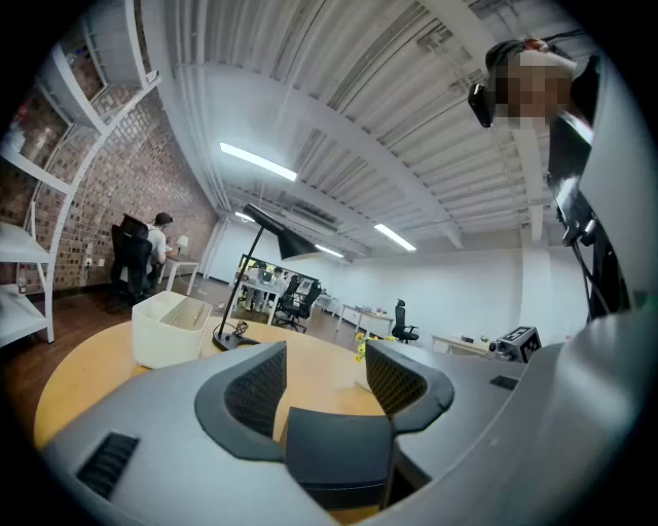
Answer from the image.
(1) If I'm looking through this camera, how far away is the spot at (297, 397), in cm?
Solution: About 30.4 cm from the camera.
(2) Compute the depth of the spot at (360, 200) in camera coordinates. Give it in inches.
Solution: Close to 116.8 in.
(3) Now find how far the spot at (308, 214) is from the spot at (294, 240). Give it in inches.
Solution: Close to 140.8 in.
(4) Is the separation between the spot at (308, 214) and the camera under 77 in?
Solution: Nope.
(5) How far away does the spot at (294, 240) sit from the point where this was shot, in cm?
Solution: About 46.5 cm from the camera.
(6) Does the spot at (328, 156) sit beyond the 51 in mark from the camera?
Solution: Yep.
